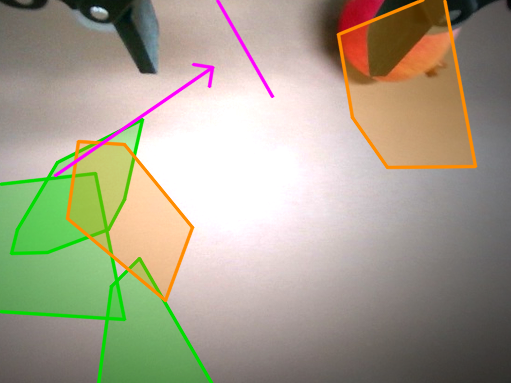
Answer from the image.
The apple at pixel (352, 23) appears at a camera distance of 10.3 in.
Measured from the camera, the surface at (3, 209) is 9.3 in away.
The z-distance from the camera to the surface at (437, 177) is 13.0 in.
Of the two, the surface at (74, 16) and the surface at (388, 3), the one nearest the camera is the surface at (388, 3).
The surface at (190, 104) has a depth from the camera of 10.5 in.
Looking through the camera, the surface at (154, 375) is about 10.8 in away.
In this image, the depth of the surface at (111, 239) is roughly 10.2 in.
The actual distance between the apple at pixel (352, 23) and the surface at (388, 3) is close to 5.5 in.
